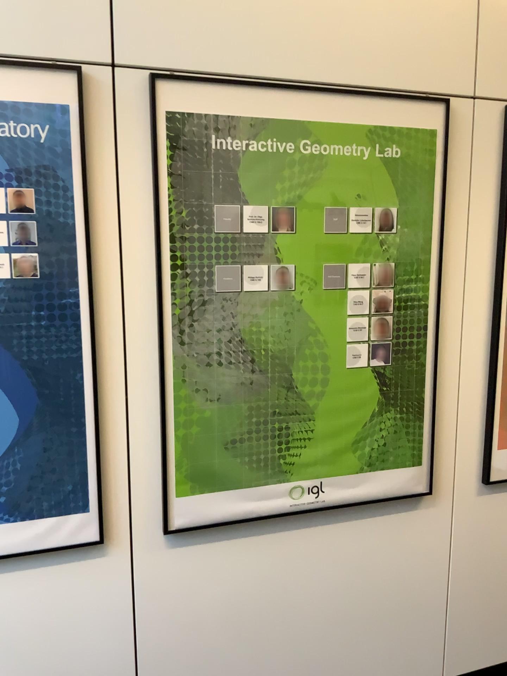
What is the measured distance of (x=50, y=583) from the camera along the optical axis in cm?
162

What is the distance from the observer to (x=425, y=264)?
5.95 feet

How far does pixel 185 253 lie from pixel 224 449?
23.4 inches

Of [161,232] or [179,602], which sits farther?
[179,602]

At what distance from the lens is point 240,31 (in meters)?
1.56

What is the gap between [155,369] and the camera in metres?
1.62

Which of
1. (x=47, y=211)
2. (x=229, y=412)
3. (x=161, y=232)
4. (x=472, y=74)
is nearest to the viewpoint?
(x=47, y=211)

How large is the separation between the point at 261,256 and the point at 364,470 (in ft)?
2.58

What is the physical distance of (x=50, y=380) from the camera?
1.52 metres

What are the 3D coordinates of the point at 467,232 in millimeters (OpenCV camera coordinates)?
(712, -325, 1866)

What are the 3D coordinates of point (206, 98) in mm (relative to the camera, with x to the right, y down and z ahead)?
(-127, -637, 1540)

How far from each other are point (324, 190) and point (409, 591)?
4.71 feet

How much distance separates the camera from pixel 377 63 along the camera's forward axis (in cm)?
170

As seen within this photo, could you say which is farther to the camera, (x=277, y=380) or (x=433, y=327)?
(x=433, y=327)

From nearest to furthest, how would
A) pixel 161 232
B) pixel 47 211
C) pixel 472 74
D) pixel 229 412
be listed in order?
pixel 47 211 → pixel 161 232 → pixel 229 412 → pixel 472 74

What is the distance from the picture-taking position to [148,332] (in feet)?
5.25

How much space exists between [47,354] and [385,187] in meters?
1.11

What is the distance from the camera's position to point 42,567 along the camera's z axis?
5.26 feet

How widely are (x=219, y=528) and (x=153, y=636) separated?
15.2 inches

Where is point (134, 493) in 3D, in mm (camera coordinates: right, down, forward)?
(-346, 480, 1655)

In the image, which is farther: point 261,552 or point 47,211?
point 261,552

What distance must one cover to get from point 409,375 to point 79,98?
1.29 meters

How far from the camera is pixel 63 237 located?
1470 millimetres
